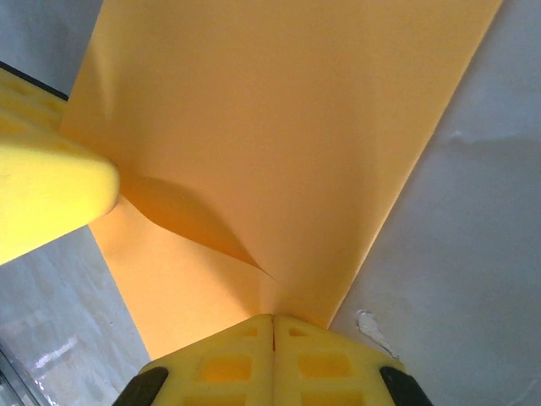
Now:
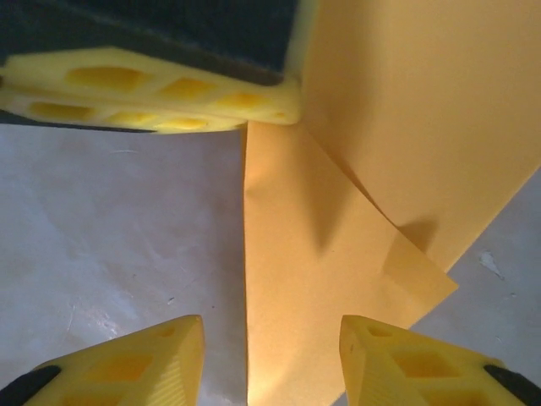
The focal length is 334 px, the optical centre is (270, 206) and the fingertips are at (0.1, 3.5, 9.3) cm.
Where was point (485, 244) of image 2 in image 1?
[361, 302]
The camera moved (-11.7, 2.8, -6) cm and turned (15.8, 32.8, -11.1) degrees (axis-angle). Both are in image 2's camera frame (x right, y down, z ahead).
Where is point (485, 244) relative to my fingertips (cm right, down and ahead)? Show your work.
Match in image 1: (361, 302)
Lens distortion: small
With the camera's turn undone = (361, 302) rotated by (-15.8, -32.8, 11.1) degrees = (128, 419)
Disparity in x = 128 − 485 = -357 px
Pixels from centre = 128 − 270 = -142 px
Depth = (focal length × move right − pixels from centre × move ahead) ÷ disparity = (334 × (-11.7) − (-142) × (-6)) ÷ (-357) = (-3907.8 − 852) ÷ (-357) = -4759.8 ÷ (-357) = 13.3 cm
Right of the camera = (x − centre x) × depth ÷ focal length = (485 − 270) × 13.3 ÷ 334 = 8.6 cm
Down from the camera = (y − centre y) × depth ÷ focal length = (244 − 206) × 13.3 ÷ 334 = 1.5 cm
From the fingertips = (right, down, depth) − fingertips = (8.6, 1.5, 13.3) − (0.1, 3.5, 9.3) = (8.5, -2.0, 4.0) cm
Between the fingers? no
